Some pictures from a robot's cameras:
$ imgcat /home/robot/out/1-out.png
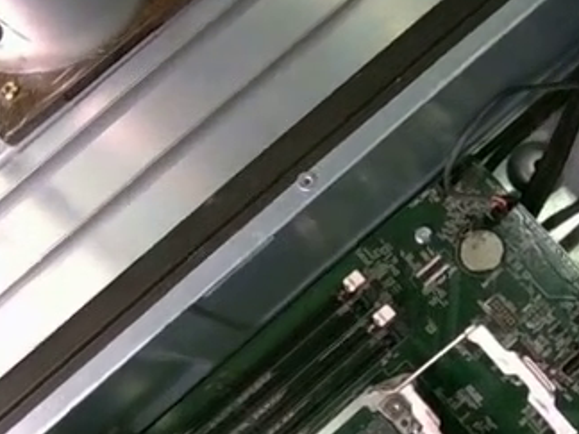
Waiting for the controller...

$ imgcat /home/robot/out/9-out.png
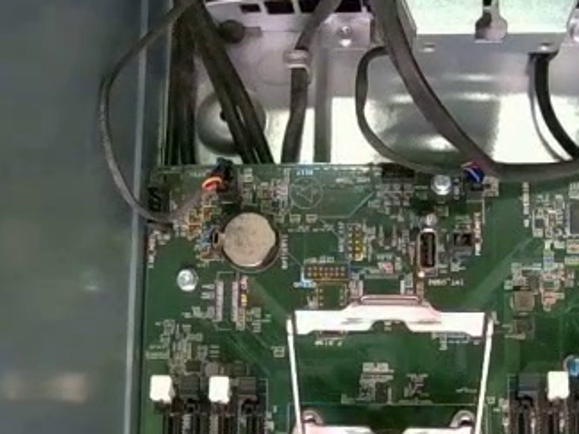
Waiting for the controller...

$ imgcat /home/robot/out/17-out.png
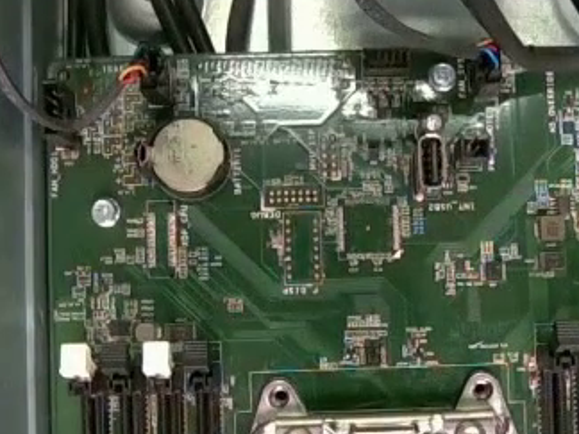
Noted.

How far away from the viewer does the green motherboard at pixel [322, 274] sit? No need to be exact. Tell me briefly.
Maybe 0.20 m.
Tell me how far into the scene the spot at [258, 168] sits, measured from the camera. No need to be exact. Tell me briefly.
0.20 m or so.
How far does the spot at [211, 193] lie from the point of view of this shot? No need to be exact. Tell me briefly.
Looks like 0.20 m.
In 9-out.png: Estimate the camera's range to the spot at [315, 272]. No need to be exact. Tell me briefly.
0.26 m or so.
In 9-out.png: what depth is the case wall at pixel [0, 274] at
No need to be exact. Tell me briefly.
Somewhere near 0.18 m.
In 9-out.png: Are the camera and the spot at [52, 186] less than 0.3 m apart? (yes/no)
Yes.
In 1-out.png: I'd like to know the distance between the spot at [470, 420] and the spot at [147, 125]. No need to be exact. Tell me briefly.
Straight line: 0.23 m.
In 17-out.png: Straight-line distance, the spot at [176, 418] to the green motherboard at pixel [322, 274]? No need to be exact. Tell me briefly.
Just about 0.06 m.
